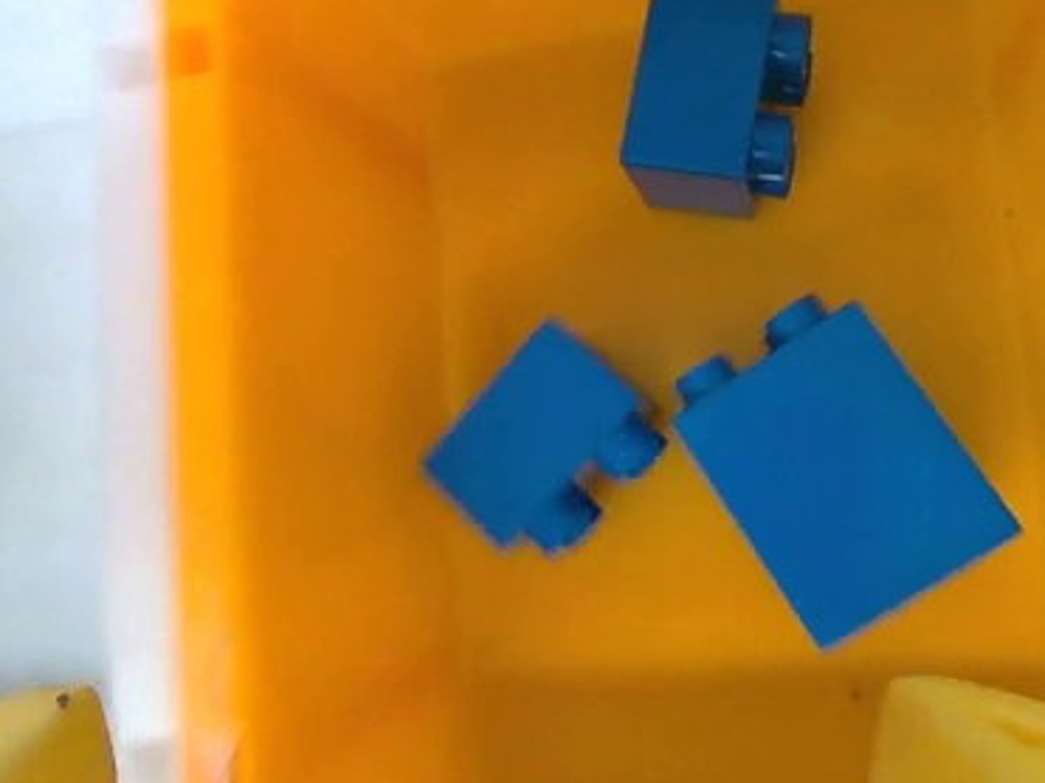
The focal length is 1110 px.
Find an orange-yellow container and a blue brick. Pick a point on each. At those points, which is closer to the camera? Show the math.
Orange-yellow container: at (525, 770), depth ≈ 19.5 cm
Blue brick: at (826, 449), depth ≈ 15.5 cm
Depths: 15.5 < 19.5
Closer: blue brick
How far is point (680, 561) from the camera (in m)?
0.191
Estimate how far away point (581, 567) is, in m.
0.196
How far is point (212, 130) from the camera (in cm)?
14.0
